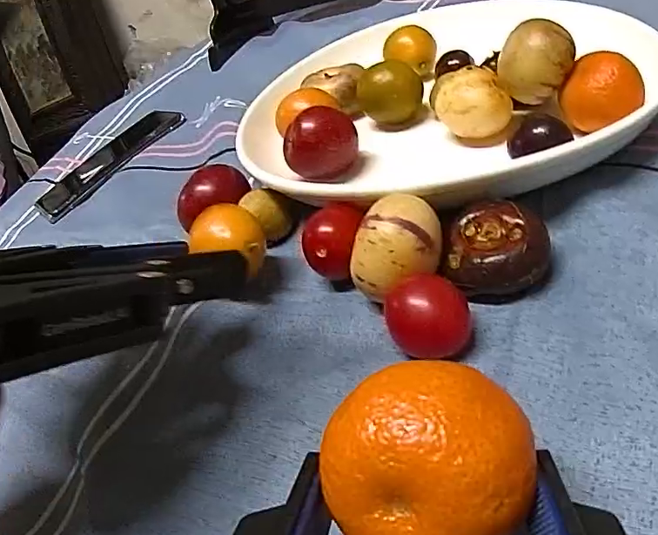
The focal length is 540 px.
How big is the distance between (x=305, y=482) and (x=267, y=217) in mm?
173

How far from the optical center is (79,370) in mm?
250

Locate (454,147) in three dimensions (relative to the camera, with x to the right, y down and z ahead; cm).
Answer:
(6.3, -6.3, 26.7)

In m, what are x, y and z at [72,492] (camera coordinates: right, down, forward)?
(-0.111, 0.088, 0.192)

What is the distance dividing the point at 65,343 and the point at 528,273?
14.8 centimetres

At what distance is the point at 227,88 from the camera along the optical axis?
19.97 inches

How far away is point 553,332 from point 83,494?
19.1cm

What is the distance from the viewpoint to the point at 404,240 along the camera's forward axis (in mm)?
183

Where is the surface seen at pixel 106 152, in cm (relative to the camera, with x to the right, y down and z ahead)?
(-22.1, -11.5, 48.7)

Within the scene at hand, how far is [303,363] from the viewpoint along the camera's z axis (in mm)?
199

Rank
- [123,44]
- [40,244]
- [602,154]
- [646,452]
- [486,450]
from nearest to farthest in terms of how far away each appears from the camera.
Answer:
[486,450] → [646,452] → [602,154] → [40,244] → [123,44]

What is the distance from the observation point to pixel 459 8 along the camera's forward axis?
1.209 ft

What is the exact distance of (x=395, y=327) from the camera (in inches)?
6.83

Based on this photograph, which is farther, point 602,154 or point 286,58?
point 286,58

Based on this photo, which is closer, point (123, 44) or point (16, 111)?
point (123, 44)

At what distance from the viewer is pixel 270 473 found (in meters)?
0.166

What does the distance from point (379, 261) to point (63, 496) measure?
0.163 m

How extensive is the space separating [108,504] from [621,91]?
0.278m

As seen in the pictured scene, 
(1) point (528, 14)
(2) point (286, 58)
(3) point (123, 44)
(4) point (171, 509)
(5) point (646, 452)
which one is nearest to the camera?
(5) point (646, 452)

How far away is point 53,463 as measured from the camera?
0.209 meters

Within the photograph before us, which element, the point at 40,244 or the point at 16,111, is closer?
the point at 40,244

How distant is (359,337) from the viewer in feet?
0.651

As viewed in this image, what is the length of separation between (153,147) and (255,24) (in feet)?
0.971
